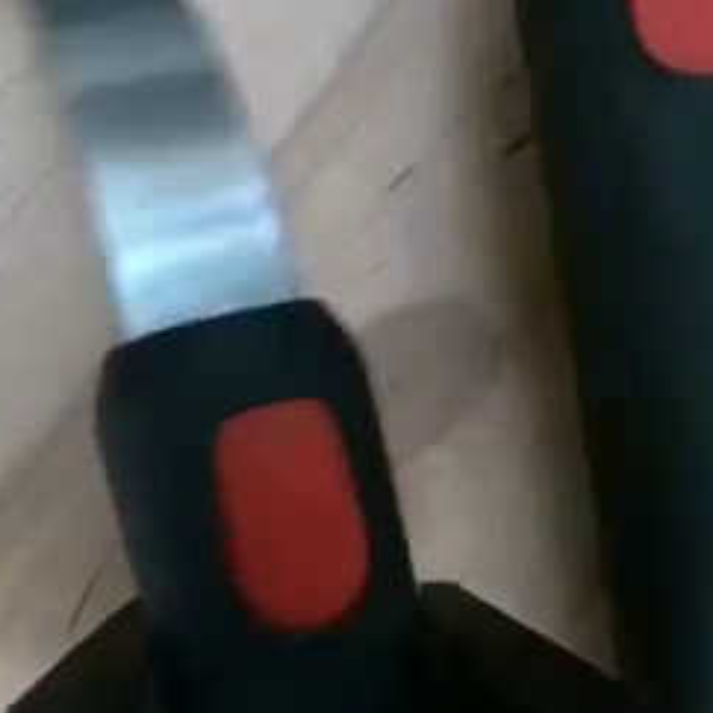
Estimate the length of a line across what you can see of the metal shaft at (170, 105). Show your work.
True span ≈ 1.6 cm
Endpoints: (76, 133), (232, 88)
Apparent span = sqrt((232 - 76)^2 + (133 - 88)^2) = 162 px
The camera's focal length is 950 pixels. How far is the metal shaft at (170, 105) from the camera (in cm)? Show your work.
Distance = focal length * true span / apparent span = 950 * 1.6 / 162 = 9.4 cm
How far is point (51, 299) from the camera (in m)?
0.110
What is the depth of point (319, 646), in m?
0.080
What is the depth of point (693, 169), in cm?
9.0
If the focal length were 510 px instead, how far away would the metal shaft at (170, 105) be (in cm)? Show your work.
Distance = focal length * true span / apparent span = 510 * 1.6 / 162 = 5.0 cm
